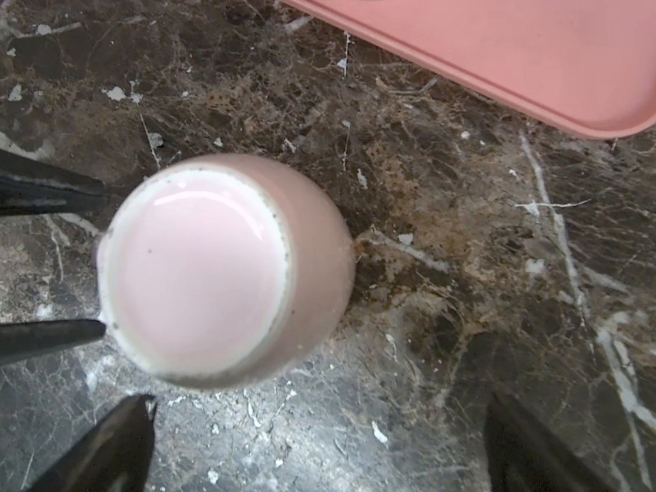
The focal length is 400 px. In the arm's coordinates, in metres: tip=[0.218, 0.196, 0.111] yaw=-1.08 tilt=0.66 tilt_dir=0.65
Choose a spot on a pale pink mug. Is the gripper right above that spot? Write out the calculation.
Pale pink mug: at (225, 247)
Where the gripper would land: (337, 339)
Gap right in the picture ≈ -0.022 m
Gap up in the picture ≈ 0.037 m
Picture right, in the arm's axes = (cos(yaw), sin(yaw)) = (cos(-1.08), sin(-1.08)) = (0.471, -0.882)
Picture up, in the arm's axes = (-sin(yaw), cos(yaw)) = (0.882, 0.471)
Move = gap right × picture right + gap up × picture up = -0.022 × (0.471, -0.882) + 0.037 × (0.882, 0.471) = (0.022, 0.037) m
New position = tip + move = (0.218, 0.196) + (0.022, 0.037) = (0.240, 0.233) m
Distance to move = √(0.022² + 0.037²) = 0.043 m
Lined up (within 0.02 m)? 0.043 ≥ 0.02, so no
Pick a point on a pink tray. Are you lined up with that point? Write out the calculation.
Pink tray: at (558, 5)
Where the gripper would land: (337, 339)
Gap right in the picture ≈ 0.116 m
Gap up in the picture ≈ 0.156 m
Picture right, in the arm's axes = (cos(yaw), sin(yaw)) = (cos(-1.08), sin(-1.08)) = (0.471, -0.882)
Picture up, in the arm's axes = (-sin(yaw), cos(yaw)) = (0.882, 0.471)
Move = gap right × picture right + gap up × picture up = 0.116 × (0.471, -0.882) + 0.156 × (0.882, 0.471) = (0.192, -0.029) m
New position = tip + move = (0.218, 0.196) + (0.192, -0.029) = (0.410, 0.167) m
Distance to move = √(0.192² + (-0.029)²) = 0.194 m
Lined up (within 0.02 m)? 0.194 ≥ 0.02, so no
